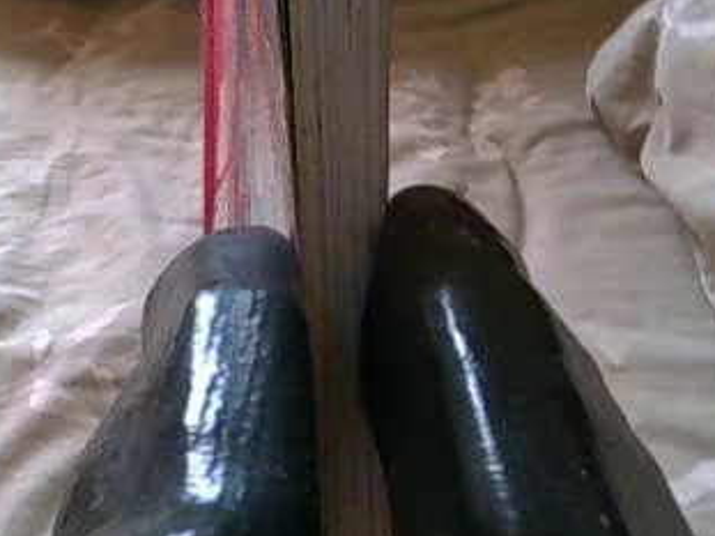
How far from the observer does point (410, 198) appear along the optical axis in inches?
3.61

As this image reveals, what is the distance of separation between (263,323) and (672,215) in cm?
44.1

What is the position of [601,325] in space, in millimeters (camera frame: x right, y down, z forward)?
(111, 27, 427)

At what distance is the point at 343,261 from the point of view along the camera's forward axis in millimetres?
88

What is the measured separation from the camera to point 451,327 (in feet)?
0.238

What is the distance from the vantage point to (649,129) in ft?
1.624

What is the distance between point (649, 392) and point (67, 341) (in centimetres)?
26.3

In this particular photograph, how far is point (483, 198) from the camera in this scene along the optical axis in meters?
0.508

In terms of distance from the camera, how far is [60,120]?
0.586 metres

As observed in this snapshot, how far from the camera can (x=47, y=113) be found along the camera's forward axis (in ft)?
1.952

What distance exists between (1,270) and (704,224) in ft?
1.139

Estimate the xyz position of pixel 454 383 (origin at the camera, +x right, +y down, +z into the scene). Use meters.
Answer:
(0.007, 0.009, 0.068)

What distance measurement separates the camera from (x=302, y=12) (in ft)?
0.283

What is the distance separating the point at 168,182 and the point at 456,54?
0.223m

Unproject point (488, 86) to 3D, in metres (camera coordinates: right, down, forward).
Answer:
(0.084, -0.117, 0.598)

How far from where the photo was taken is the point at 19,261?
18.78 inches
